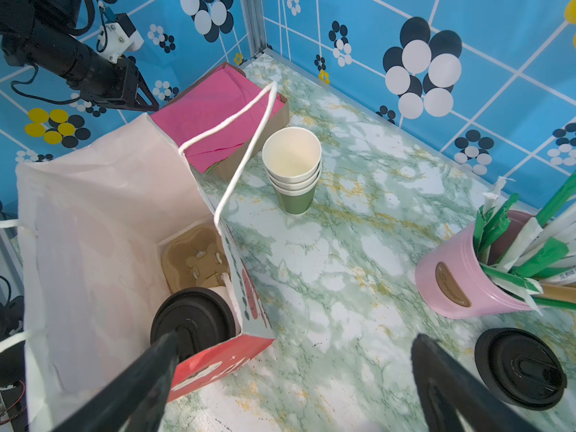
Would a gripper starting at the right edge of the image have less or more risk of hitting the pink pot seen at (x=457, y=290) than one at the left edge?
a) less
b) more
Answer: b) more
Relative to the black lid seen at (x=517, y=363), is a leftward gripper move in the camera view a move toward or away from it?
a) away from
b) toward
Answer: a) away from
